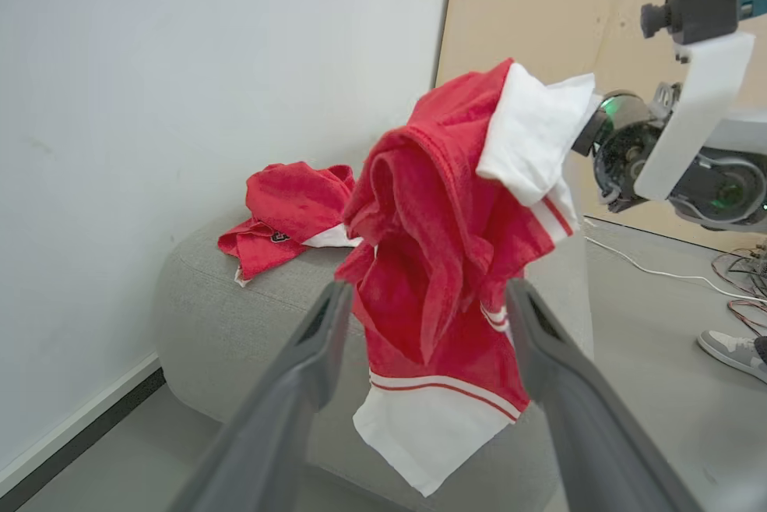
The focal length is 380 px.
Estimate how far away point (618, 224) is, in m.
1.667
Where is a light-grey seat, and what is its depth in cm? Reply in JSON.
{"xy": [226, 324], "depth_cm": 43.7}
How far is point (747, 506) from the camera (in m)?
0.630
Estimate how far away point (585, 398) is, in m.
0.069
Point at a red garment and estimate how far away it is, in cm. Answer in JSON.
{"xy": [296, 194], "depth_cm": 45.7}
